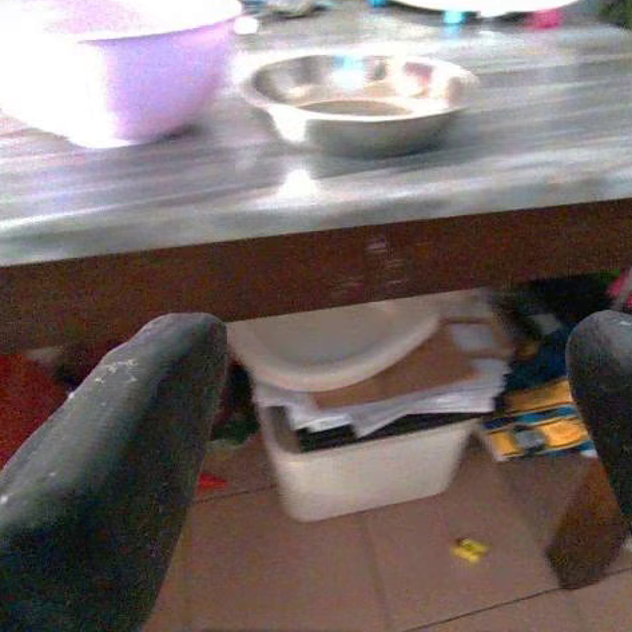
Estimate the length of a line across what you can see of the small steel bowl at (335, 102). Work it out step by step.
Actual size ~ 12.0 cm
Edges: (244, 97), (459, 111)
Size in pixels = sqrt((459 - 244)**2 + (111 - 97)**2) = 215 px
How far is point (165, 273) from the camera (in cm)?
30.9
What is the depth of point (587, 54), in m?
0.536
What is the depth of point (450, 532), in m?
0.905
